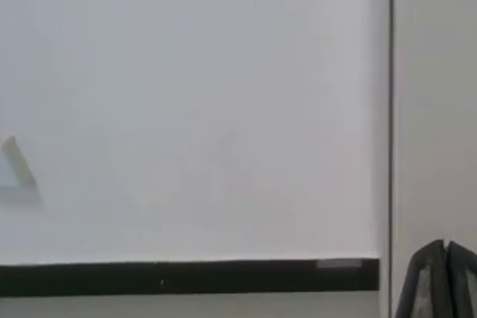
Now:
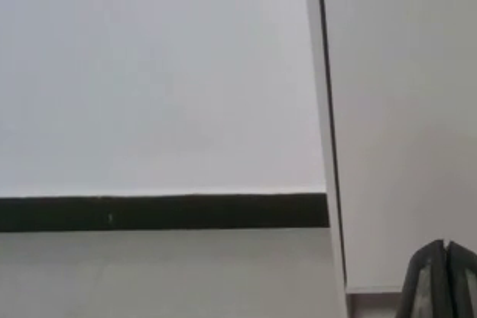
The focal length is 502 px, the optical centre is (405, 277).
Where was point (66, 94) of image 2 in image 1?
[141, 170]
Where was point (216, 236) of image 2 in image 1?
[260, 297]
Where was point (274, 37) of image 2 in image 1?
[327, 121]
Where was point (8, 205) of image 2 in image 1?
[73, 269]
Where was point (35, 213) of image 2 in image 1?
[97, 276]
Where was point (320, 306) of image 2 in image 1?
out of view
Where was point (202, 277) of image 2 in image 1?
out of view
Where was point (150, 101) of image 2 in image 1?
[213, 176]
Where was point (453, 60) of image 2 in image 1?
out of view
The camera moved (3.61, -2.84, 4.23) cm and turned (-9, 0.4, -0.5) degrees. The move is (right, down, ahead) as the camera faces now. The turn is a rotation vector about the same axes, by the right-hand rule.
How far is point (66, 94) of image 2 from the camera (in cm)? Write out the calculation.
In image 1: (141, 170)
Lens distortion: small
With the camera's turn undone = (141, 170) rotated by (9, -0.4, 0.5) degrees = (125, 81)
Parallax in x = 125 − 66 = 59 px
Pixels from centre = 125 − 405 = -280 px
Depth = (focal length × move right − pixels from centre × move ahead) / parallax = (502 × 3.61 − (-280) × 4.23) / 59 = (1812.22 − (-1184.4)) / 59 = 2996.62 / 59 = 50.8 cm
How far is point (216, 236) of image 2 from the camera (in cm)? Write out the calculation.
In image 1: (260, 297)
Lens distortion: small
With the camera's turn undone = (260, 297) rotated by (9, -0.4, 0.5) degrees = (255, 217)
Parallax in x = 255 − 216 = 39 px
Pixels from centre = 255 − 405 = -150 px
Depth = (focal length × move right − pixels from centre × move ahead) / parallax = (502 × 3.61 − (-150) × 4.23) / 39 = (1812.22 − (-634.5)) / 39 = 2446.72 / 39 = 62.7 cm
